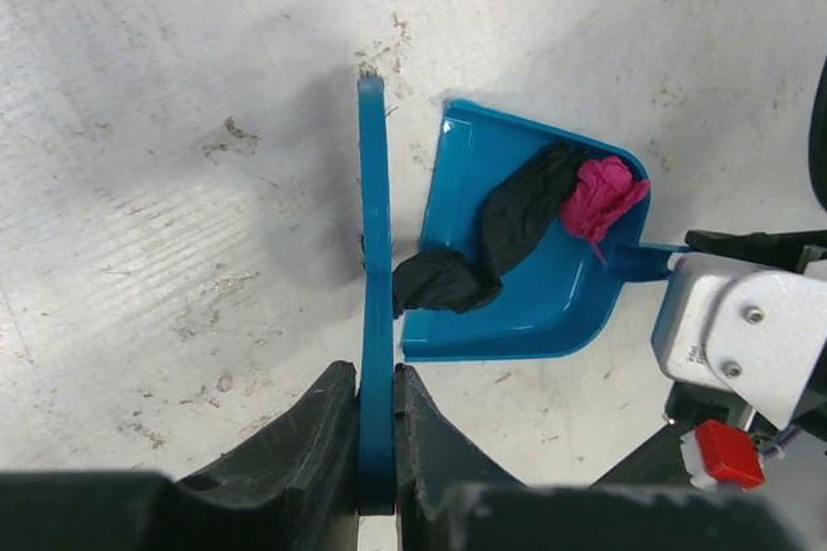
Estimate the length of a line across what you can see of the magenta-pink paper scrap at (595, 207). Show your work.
True span ~ 4.2 cm
Endpoints: (577, 236), (624, 163)
Apparent span = sqrt((624 - 577)**2 + (236 - 163)**2) = 87 px
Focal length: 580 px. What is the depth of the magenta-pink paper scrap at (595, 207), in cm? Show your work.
Distance = focal length * true span / apparent span = 580 * 4.2 / 87 = 28.0 cm
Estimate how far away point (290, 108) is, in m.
0.23
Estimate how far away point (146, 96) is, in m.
0.20
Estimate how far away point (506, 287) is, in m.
0.31
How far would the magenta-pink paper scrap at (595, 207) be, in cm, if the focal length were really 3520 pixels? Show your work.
Distance = focal length * true span / apparent span = 3520 * 4.2 / 87 = 169.9 cm
